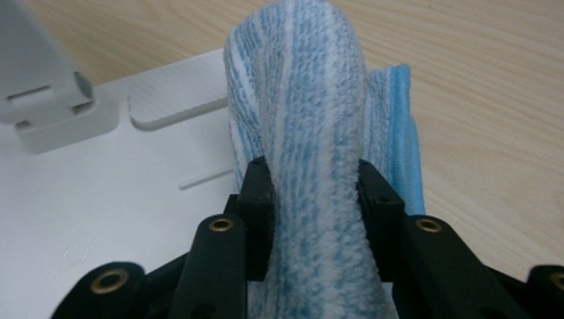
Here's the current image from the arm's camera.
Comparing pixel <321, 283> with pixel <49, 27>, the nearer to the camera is pixel <321, 283>.
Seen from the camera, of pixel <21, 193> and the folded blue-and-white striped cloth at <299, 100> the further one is pixel <21, 193>.
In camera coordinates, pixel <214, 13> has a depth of 23 centimetres.
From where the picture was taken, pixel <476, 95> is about 17 centimetres away.
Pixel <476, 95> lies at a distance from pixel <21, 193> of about 26 centimetres.
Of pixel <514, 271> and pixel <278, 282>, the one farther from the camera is pixel <514, 271>.
